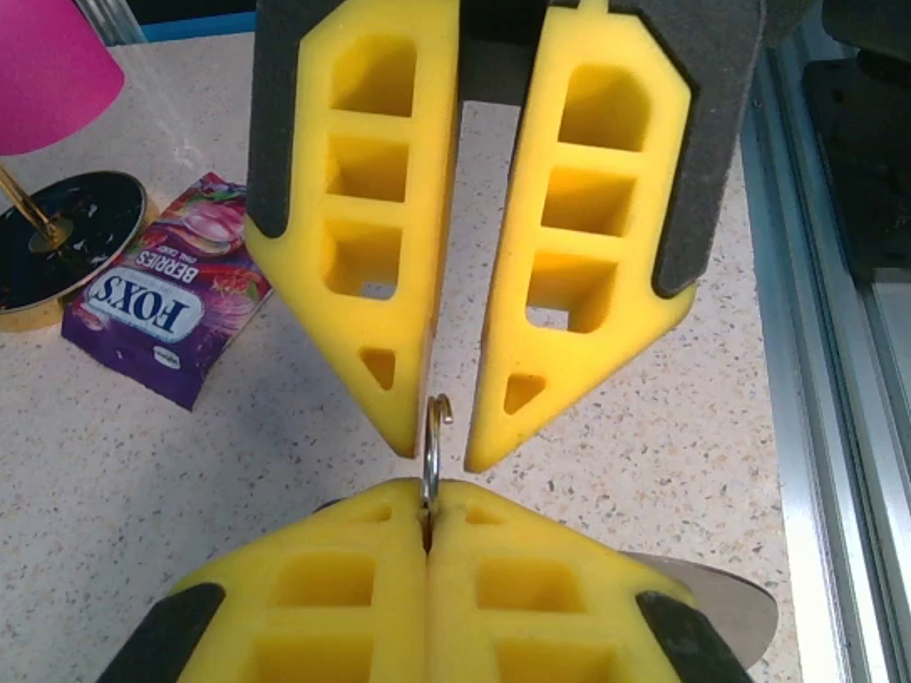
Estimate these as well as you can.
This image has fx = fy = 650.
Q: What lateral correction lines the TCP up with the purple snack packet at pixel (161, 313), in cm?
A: Left by 16.6 centimeters.
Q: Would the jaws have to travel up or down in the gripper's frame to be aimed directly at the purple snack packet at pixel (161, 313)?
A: Down.
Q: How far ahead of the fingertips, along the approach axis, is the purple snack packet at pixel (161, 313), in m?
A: 0.277 meters.
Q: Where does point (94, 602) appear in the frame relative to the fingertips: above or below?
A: Below.
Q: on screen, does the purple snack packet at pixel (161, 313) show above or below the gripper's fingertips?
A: Above.
